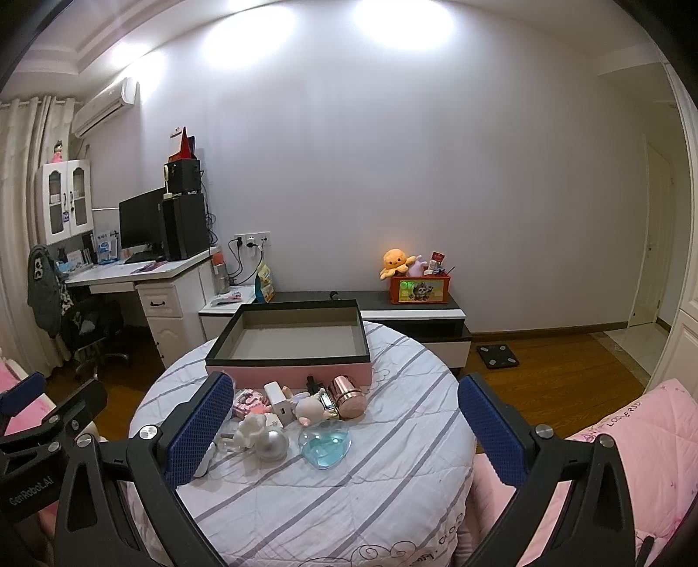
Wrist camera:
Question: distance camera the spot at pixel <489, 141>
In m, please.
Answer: 1.283

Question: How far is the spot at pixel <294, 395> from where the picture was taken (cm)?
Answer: 41.0

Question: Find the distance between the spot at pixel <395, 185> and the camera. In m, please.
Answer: 1.441

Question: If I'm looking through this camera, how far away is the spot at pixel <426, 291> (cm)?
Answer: 143.7

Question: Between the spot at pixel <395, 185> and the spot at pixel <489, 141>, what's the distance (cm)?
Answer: 70.4

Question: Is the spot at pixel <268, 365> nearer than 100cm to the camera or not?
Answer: Yes

